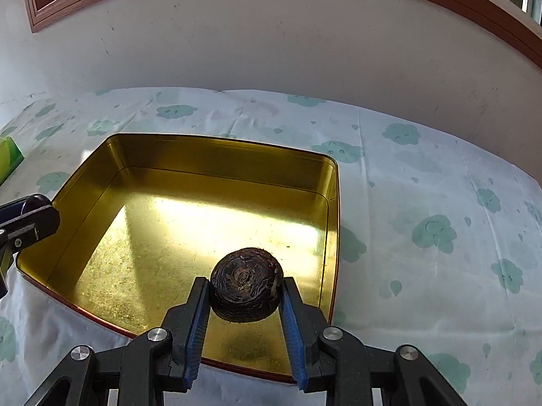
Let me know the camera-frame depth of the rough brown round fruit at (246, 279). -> About 11.1 cm.
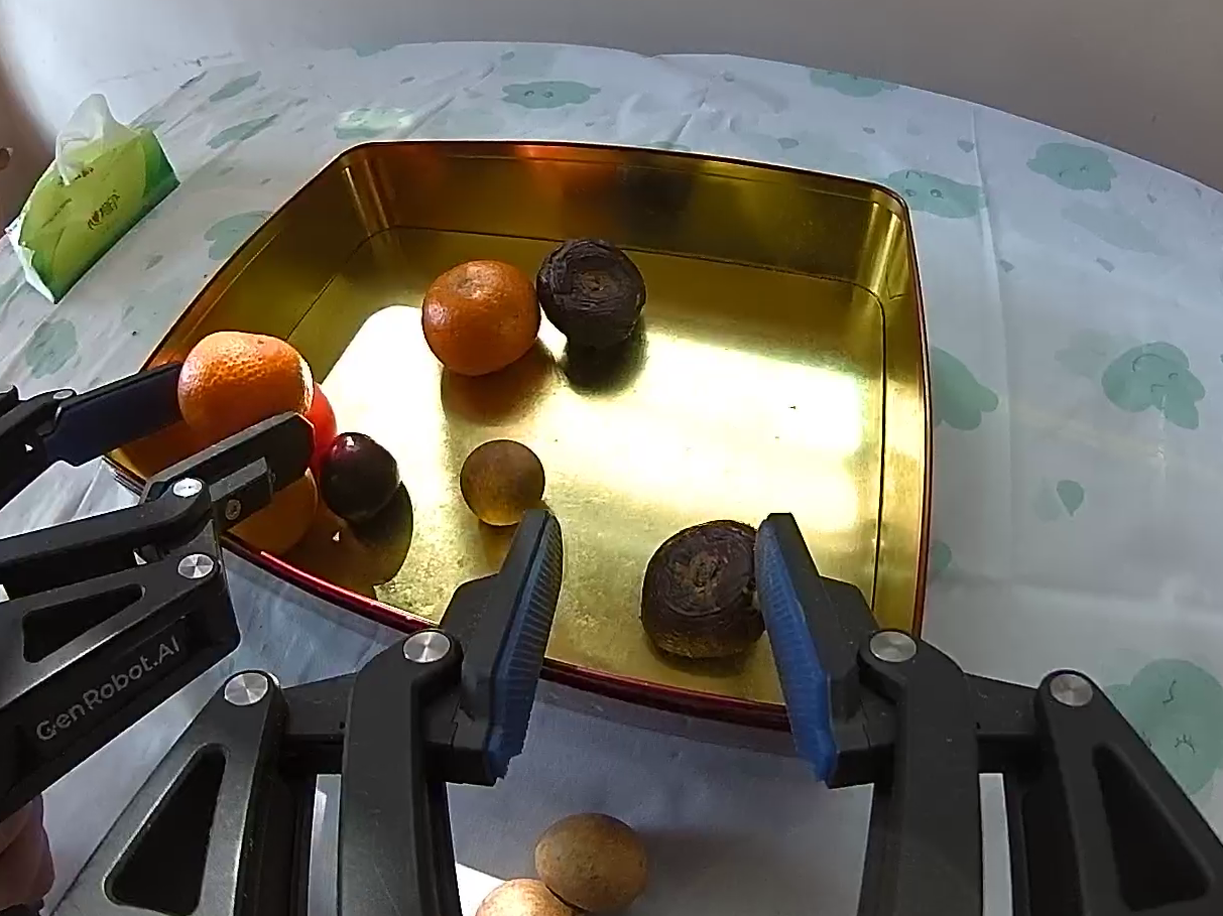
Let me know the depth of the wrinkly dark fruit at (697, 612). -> About 13.8 cm.
